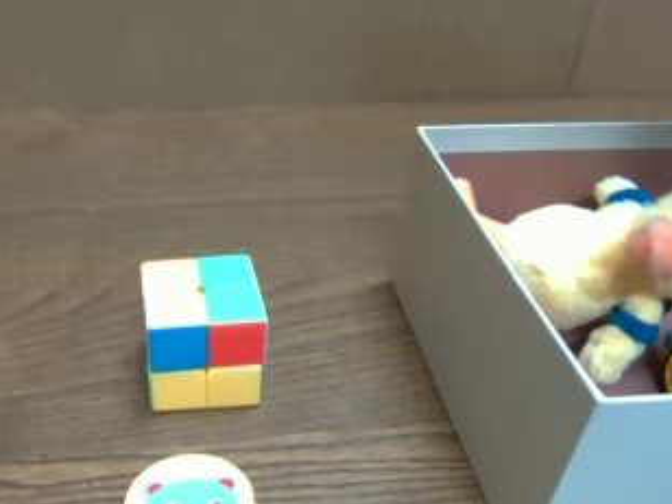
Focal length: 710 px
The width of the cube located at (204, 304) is 4.9 centimeters.
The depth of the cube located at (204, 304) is 29.8 centimeters.
